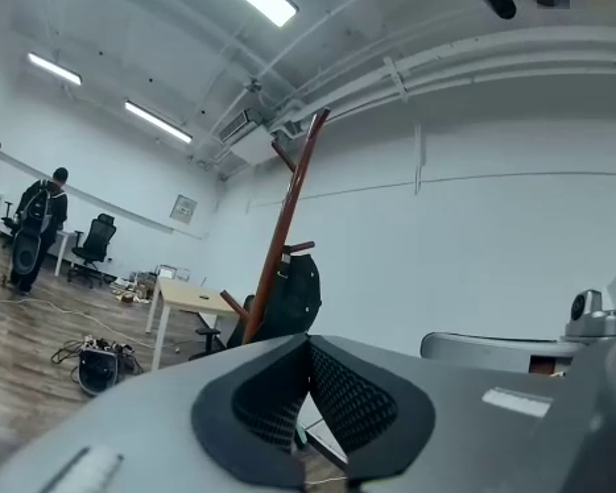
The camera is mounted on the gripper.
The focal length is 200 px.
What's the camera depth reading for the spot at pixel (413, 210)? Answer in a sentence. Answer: The camera is separated from the spot at pixel (413, 210) by 1.46 m.
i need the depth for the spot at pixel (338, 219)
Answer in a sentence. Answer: The z-distance from the camera to the spot at pixel (338, 219) is 1.99 m.
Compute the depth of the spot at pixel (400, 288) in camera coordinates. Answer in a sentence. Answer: The photo places the spot at pixel (400, 288) at a depth of 1.36 m.
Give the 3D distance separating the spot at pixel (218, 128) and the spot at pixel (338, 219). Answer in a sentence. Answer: The real-world distance between the spot at pixel (218, 128) and the spot at pixel (338, 219) is approximately 3.06 m.
